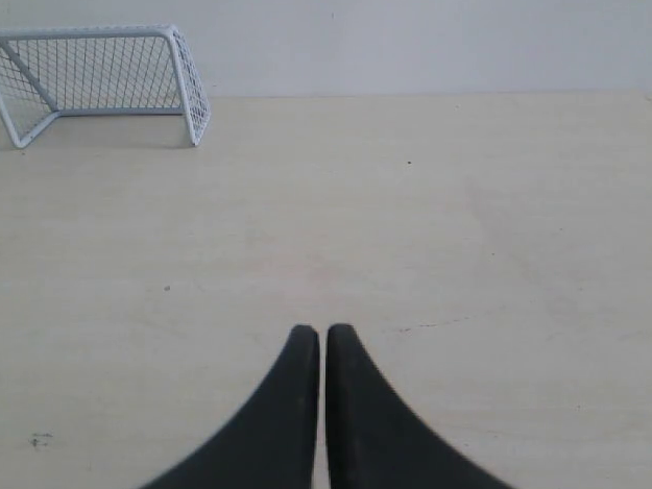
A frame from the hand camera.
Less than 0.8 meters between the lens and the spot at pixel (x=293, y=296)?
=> Yes.
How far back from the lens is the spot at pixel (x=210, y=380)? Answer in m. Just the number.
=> 0.323
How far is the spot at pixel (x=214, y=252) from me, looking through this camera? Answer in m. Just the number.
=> 0.423
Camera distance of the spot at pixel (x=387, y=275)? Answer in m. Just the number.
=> 0.394
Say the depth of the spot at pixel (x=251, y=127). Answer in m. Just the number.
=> 0.613
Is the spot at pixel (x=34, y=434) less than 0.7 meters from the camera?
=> Yes.
